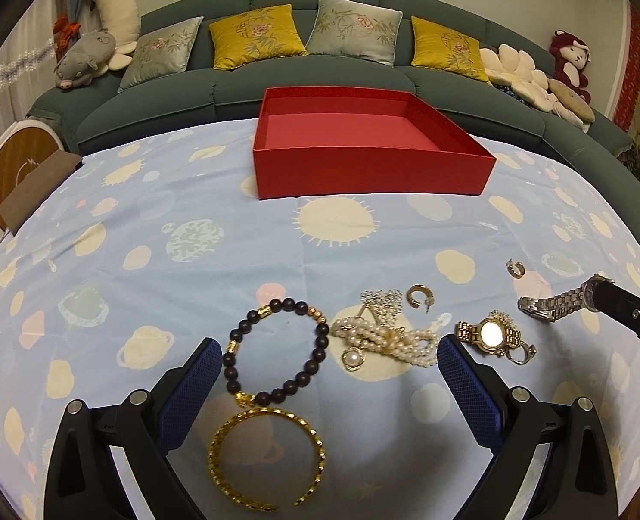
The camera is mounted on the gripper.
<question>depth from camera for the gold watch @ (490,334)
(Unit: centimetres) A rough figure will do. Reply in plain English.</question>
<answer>Seen from the camera, the gold watch @ (490,334) lies at a depth of 14 cm.</answer>
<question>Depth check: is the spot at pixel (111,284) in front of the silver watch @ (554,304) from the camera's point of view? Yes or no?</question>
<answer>No</answer>
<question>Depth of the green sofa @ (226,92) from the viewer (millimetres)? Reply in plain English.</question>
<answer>The distance between the lens and the green sofa @ (226,92) is 737 mm.</answer>
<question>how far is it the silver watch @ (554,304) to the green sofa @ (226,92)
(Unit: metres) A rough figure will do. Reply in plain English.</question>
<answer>Taking depth into account, the silver watch @ (554,304) and the green sofa @ (226,92) are 0.98 m apart.</answer>
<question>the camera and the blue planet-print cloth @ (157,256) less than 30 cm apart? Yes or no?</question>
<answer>Yes</answer>
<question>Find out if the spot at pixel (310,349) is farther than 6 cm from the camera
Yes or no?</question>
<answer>Yes</answer>
